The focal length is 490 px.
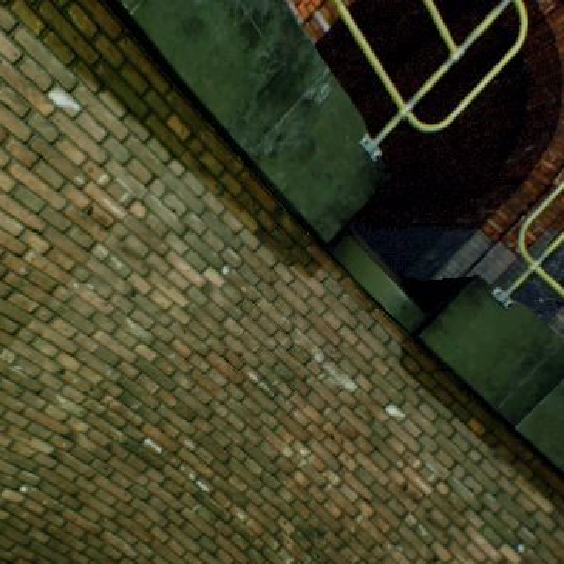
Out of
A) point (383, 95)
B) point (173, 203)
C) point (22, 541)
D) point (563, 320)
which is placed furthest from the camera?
point (383, 95)

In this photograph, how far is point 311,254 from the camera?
370 centimetres

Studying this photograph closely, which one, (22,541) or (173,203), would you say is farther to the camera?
(22,541)

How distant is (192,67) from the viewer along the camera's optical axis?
2773mm

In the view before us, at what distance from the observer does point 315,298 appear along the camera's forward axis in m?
3.77

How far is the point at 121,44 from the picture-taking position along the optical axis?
9.41ft

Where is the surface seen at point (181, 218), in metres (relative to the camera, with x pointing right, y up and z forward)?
(-0.66, 0.40, 3.36)

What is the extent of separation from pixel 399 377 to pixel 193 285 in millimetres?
1763

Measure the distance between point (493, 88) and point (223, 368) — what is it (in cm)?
865

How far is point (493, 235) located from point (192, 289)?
513 centimetres

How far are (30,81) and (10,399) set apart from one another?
199cm

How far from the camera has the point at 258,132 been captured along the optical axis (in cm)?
305

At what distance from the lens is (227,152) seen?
3.35 meters

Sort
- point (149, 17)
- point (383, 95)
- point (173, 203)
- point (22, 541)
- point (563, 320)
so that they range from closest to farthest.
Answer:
point (149, 17), point (173, 203), point (22, 541), point (563, 320), point (383, 95)

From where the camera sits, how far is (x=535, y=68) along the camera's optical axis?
301 inches

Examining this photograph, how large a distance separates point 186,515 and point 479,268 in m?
5.13

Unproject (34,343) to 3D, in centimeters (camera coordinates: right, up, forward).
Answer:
(-163, -42, 325)

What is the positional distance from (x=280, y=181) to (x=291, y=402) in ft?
5.56

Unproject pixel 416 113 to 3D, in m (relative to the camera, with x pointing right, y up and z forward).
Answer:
(3.38, 4.11, 13.05)

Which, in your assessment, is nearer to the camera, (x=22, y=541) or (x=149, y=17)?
(x=149, y=17)

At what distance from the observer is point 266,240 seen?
11.9 ft

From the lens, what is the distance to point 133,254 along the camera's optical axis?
332 centimetres

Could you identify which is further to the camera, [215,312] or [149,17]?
[215,312]
